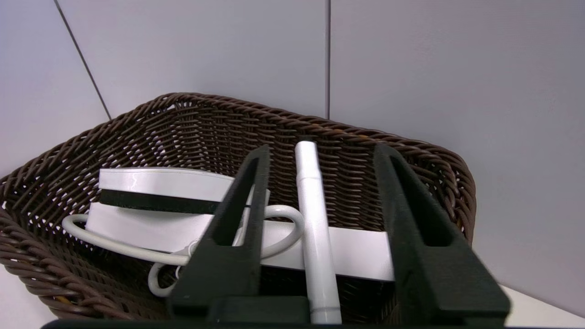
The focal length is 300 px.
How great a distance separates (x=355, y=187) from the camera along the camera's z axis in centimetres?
24.8

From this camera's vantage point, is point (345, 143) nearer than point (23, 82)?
Yes

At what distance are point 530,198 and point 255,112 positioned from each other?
0.220m

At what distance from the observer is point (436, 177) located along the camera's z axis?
195 millimetres

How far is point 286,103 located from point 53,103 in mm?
372

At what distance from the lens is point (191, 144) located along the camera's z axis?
12.91 inches

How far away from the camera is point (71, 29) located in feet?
1.342

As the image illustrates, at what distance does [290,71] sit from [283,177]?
0.322 ft

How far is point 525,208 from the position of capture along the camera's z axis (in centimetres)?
19.8

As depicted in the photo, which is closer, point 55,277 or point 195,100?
point 55,277

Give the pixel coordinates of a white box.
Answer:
(151, 183)

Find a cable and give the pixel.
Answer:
(114, 244)

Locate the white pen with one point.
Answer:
(315, 228)

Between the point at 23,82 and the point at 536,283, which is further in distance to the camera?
the point at 23,82

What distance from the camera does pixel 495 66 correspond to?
0.167 m

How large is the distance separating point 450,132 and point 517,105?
4.0 centimetres

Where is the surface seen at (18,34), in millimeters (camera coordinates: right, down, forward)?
(-347, -165, 369)

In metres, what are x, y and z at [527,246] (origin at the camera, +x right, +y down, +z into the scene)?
(0.167, 0.057, 0.211)

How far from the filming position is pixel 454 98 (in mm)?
188

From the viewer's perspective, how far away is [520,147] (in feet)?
0.597
